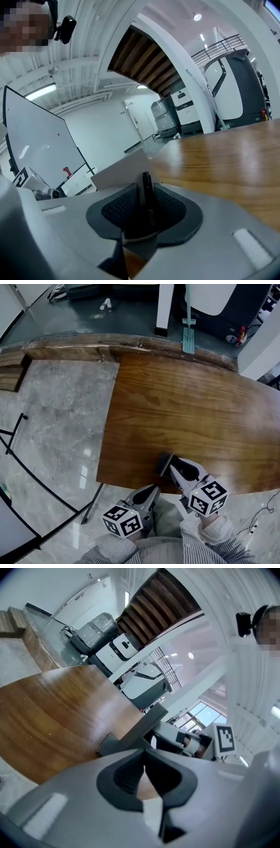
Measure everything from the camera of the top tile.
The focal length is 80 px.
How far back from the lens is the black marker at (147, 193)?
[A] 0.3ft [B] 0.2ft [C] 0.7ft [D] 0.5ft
[A]
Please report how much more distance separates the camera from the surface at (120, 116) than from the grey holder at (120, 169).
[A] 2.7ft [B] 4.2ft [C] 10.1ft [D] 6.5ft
[C]
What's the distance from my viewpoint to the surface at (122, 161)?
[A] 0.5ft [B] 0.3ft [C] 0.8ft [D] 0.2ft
[B]
